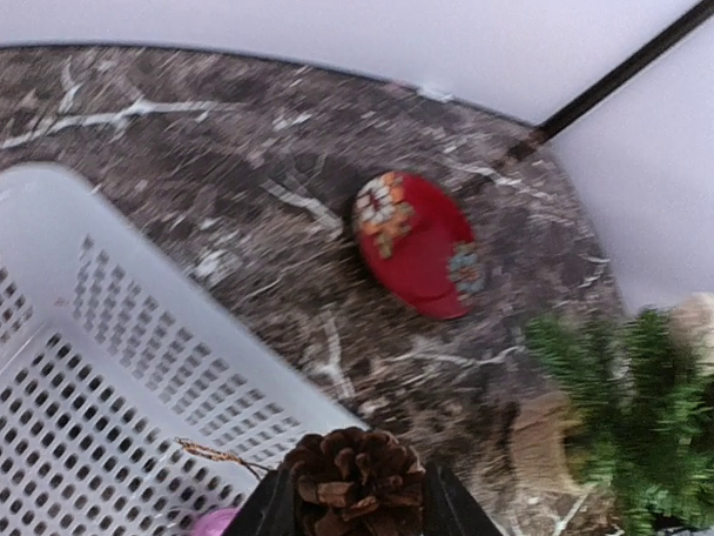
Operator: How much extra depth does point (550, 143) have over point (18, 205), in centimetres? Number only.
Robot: 60.7
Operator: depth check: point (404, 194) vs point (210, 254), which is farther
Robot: point (404, 194)
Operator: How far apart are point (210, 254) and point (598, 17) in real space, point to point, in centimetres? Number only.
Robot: 68.5
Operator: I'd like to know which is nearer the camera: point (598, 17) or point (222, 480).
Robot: point (222, 480)
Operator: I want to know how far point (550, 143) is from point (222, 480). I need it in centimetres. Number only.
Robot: 81.0
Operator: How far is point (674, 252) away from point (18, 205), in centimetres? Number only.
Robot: 90.2
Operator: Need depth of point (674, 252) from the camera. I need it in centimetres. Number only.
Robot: 61.1
